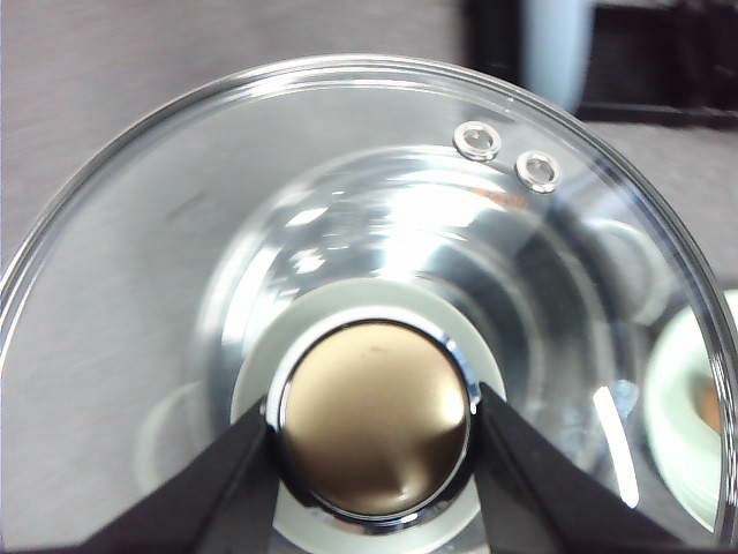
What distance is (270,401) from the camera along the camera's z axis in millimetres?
108

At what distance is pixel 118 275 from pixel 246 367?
9.1 centimetres

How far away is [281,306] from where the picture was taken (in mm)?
190

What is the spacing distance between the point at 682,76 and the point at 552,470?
1.625ft

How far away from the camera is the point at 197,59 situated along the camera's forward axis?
0.456 metres

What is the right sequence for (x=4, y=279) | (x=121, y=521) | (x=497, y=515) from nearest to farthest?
1. (x=121, y=521)
2. (x=497, y=515)
3. (x=4, y=279)

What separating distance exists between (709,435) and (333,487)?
42.9 cm

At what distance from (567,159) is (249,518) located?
147 millimetres

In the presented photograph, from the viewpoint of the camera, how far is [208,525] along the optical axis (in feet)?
0.254

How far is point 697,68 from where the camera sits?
0.452 meters

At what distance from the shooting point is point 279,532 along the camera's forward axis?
12.2 cm

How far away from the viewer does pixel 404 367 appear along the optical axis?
0.109m

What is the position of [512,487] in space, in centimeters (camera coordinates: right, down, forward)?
(2.2, 3.7, 9.2)

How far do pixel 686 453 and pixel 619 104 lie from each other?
0.981 ft

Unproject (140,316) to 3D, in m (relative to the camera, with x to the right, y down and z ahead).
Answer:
(-0.097, 0.016, 0.209)

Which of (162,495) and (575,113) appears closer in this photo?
(162,495)

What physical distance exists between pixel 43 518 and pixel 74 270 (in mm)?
244

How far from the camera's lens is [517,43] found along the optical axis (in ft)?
1.292

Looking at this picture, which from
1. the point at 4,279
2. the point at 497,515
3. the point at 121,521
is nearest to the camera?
the point at 121,521

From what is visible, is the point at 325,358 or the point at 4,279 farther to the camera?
the point at 4,279

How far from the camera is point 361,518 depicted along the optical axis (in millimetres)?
104

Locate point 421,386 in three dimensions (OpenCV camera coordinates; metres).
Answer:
(0.008, 0.023, 0.108)

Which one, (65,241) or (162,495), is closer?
(162,495)
